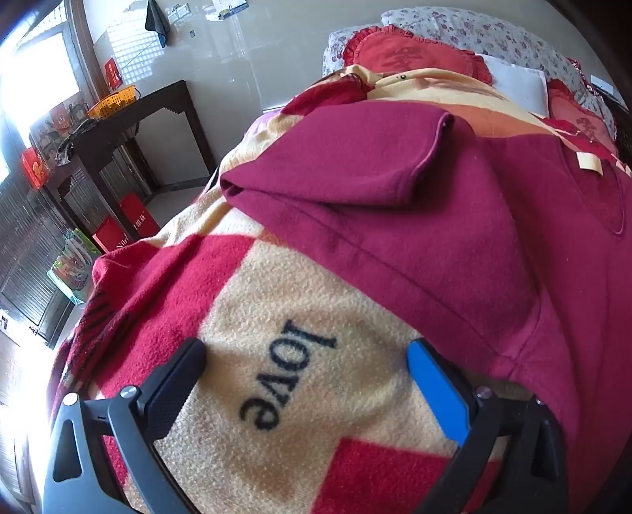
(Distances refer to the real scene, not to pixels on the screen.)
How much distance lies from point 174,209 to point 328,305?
1.726 meters

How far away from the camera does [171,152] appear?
1.521 metres

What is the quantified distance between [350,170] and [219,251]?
0.091m

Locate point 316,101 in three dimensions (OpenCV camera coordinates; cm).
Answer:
(1.2, -18.9, 22.4)

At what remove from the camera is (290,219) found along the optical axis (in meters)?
0.129

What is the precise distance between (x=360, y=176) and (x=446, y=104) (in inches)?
8.41

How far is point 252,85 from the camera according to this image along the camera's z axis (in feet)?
3.425

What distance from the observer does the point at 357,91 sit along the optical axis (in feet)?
0.784

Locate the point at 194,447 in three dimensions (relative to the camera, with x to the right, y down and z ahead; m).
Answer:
(-0.048, 0.076, 0.075)

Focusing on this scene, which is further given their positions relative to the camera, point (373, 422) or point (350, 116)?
point (350, 116)

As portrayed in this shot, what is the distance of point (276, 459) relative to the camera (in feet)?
0.246

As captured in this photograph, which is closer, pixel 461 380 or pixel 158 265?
pixel 461 380

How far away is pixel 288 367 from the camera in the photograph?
3.84 inches

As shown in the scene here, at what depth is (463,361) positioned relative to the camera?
7.9cm

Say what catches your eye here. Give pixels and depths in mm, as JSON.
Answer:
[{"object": "blanket", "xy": [245, 301], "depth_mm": 117}, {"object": "maroon T-shirt", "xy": [435, 206], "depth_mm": 93}]

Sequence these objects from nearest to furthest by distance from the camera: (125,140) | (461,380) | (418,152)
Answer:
(461,380)
(418,152)
(125,140)

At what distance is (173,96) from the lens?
1021 millimetres

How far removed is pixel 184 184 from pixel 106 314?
193.5 cm
